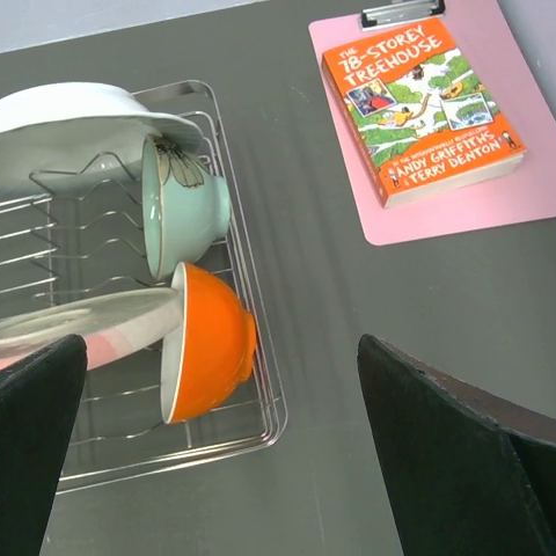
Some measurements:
Prompt: Without touching the camera, which way should the pink clipboard near (546,191) be moved sideways so that it's centred horizontally in the frame?
Response: left

Prompt: Which way across the photo must the orange paperback near (421,99) be dragged so that it reaches the pink clipboard near (546,191)? Answer right or left.
Response: right

Prompt: If the robot picked up the orange bowl near (216,342), would it need to carry it left or right to reach the orange paperback near (421,99)?
Response: right

Prompt: i need to know: does the orange bowl near (216,342) go farther from the camera or closer to the camera when it's moved to the pink clipboard near (546,191)?
Response: farther

